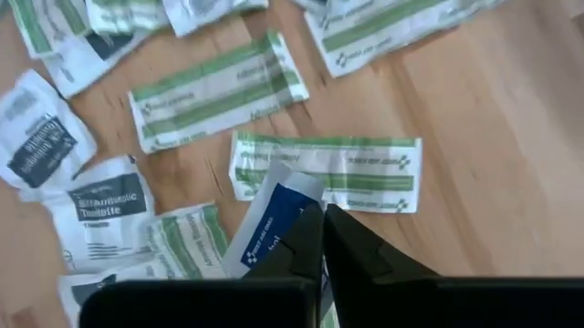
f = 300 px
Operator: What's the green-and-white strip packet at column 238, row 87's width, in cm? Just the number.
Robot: 3.4
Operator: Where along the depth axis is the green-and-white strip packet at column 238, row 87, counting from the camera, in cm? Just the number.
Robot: 14.1
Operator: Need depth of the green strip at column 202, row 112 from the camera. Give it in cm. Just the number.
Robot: 14.3
